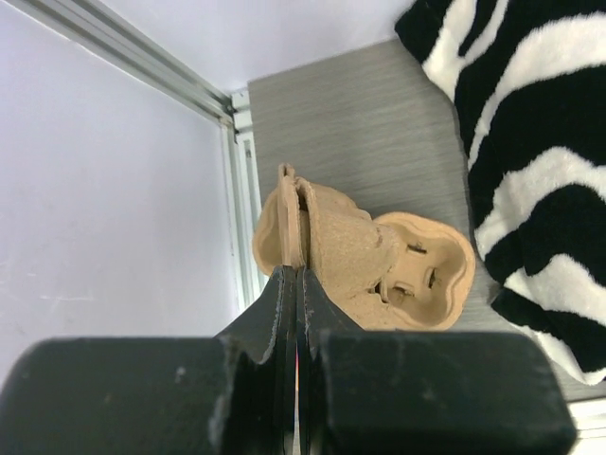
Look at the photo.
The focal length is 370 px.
Tell me: the point at (431, 431) or the point at (217, 165), which is nearer the camera? Use a full sentence.
Answer:
Measured from the camera, the closer of the point at (431, 431) and the point at (217, 165) is the point at (431, 431).
What distance separates the point at (59, 141) from the point at (431, 431), in cm? Round it. Use a full sentence.
Answer:
Measured in 3D, the distance from the point at (59, 141) to the point at (431, 431) is 34 cm.
Which is the more distant of the point at (438, 348) and the point at (289, 331)? Use a full sentence.
Answer:
Between the point at (438, 348) and the point at (289, 331), the greater distance from the camera belongs to the point at (289, 331).
Is the point at (517, 274) in front of the point at (59, 141), as seen from the camera? True or false?
Answer:
false
what depth is the point at (28, 79) at
(in cm) Round it. Use a full sentence.
Answer:
The camera sees the point at (28, 79) at a depth of 27 cm.
